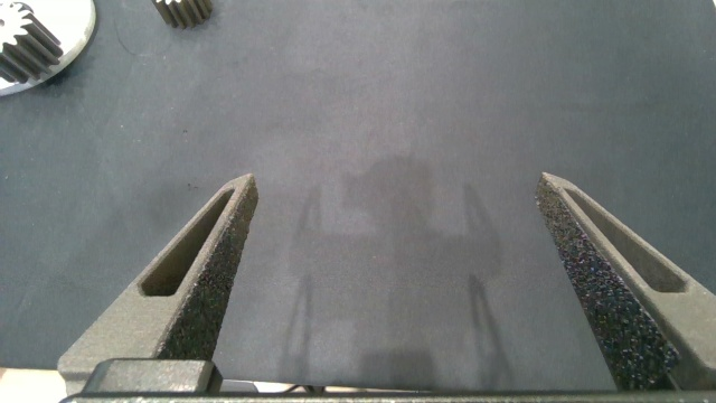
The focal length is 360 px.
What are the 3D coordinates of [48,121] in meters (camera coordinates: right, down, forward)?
(-0.237, -0.061, 0.271)

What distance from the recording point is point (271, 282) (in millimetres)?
225

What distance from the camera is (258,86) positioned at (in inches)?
10.96

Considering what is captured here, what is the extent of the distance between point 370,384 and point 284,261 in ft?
0.29

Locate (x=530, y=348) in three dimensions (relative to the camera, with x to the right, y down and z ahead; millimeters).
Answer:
(97, 85, 209)

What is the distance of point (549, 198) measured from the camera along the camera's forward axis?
116 millimetres

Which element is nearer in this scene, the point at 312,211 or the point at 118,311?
the point at 118,311

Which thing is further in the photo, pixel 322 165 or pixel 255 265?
pixel 322 165

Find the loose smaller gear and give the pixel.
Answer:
[182, 9]

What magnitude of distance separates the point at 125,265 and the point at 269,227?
0.09 meters

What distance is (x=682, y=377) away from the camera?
0.217 feet

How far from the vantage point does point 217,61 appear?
28.9 centimetres

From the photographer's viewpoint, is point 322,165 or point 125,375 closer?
point 125,375

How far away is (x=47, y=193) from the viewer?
0.820ft

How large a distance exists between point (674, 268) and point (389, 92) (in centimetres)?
22.2

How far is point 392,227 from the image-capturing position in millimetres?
237

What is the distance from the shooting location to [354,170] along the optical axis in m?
0.25

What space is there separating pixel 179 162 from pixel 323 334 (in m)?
0.16
